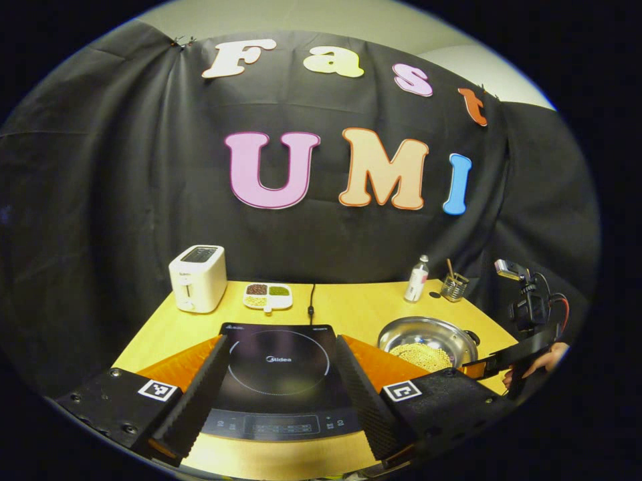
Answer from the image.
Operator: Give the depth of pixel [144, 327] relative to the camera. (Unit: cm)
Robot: Approximately 37.7 cm.
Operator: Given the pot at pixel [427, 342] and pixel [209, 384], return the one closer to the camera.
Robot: The closer one is pixel [209, 384].
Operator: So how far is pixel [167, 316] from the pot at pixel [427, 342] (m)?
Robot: Somewhere around 0.727 m.
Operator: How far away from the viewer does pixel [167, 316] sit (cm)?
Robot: Looks like 45.5 cm.
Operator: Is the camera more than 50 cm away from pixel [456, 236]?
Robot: yes
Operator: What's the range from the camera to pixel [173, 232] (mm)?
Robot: 646 mm or so.
